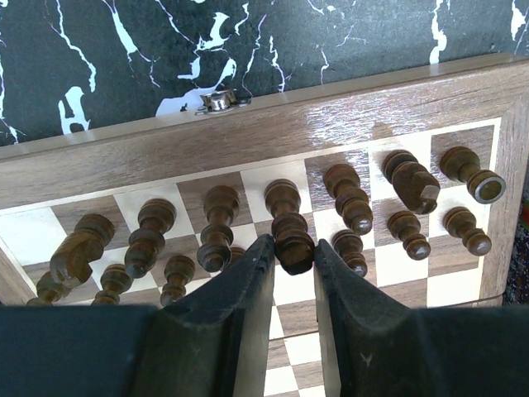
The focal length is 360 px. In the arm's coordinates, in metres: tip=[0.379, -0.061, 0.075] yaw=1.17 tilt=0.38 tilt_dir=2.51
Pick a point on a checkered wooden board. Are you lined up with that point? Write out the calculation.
Checkered wooden board: at (285, 132)
Going straight down, the gripper lands at: (292, 244)
Error right in the image ≈ -0.001 m
Error up in the image ≈ 0.038 m
Image right, in the arm's axes = (cos(yaw), sin(yaw)) = (cos(1.17), sin(1.17)) = (0.390, 0.921)
Image up, in the arm's axes = (-sin(yaw), cos(yaw)) = (-0.921, 0.390)
Move = error right · image right + error up · image up = -0.001 · (0.390, 0.921) + 0.038 · (-0.921, 0.390) = (-0.035, 0.014) m
Goal = tip + move = (0.379, -0.061) + (-0.035, 0.014) = (0.344, -0.047) m
Length of the move = √((-0.035)² + 0.014²) = 0.038 m
Lined up (within 0.02 m)? 0.038 ≥ 0.02, so no
